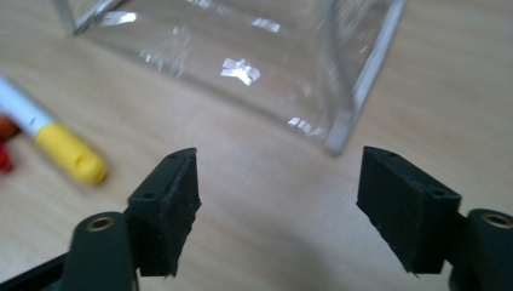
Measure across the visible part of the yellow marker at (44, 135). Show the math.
Real size ≈ 1.5 cm
Endpoints: (37, 144), (55, 122)
Size in pixels = √((55 - 37)² + (144 - 122)²) = 28 px
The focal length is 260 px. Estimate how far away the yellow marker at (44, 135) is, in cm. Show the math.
Distance from the camera = focal length × real size / size in pixels = 260 × 1.5 / 28 = 13.9 cm
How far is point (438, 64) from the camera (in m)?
0.21
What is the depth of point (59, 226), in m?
0.14
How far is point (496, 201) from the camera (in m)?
0.14
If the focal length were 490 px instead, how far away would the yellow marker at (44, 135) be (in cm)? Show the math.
Distance from the camera = focal length × real size / size in pixels = 490 × 1.5 / 28 = 26.2 cm
